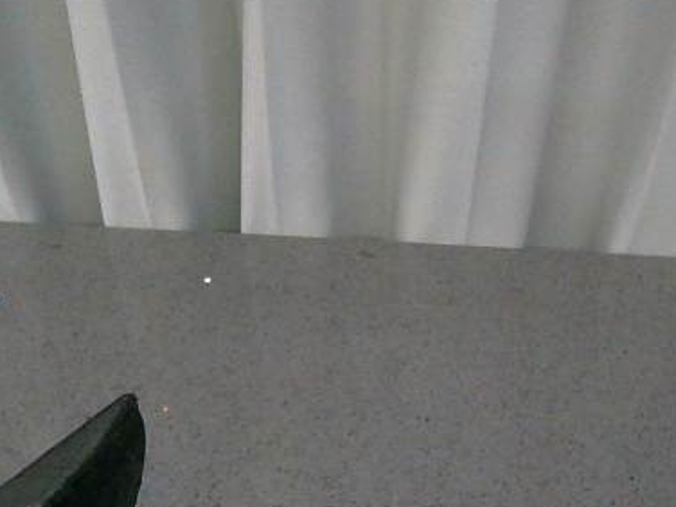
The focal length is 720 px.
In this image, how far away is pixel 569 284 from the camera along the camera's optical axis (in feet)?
2.007

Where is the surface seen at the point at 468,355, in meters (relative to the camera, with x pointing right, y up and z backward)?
(0.097, -0.075, -0.526)

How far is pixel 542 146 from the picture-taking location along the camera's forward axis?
612 millimetres

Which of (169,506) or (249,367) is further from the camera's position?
(249,367)

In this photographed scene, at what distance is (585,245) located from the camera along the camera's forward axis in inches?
26.41

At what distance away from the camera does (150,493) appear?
415 mm

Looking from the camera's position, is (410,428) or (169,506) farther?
(410,428)

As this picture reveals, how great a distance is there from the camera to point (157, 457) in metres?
0.438

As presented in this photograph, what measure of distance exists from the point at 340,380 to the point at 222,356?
8.9 cm

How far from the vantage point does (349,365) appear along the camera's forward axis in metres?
0.515

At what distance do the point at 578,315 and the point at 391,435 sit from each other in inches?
8.24

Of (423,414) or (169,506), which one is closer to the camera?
(169,506)

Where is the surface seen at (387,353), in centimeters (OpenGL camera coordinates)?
(3.7, -7.4, -52.7)

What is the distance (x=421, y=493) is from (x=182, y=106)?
39.0cm

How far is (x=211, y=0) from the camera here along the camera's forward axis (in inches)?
23.27

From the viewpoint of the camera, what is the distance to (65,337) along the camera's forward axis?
54.1 centimetres

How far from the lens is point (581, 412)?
0.473 metres

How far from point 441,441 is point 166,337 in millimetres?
222

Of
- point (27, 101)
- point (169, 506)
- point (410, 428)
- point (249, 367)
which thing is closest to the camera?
point (169, 506)

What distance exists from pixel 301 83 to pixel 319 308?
18.3 centimetres

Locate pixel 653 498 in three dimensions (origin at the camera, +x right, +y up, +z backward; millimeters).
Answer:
(186, -145, -410)

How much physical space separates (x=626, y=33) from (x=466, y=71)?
0.132 metres

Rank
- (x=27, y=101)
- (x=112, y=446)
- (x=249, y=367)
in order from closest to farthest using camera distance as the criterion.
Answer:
(x=112, y=446) → (x=249, y=367) → (x=27, y=101)
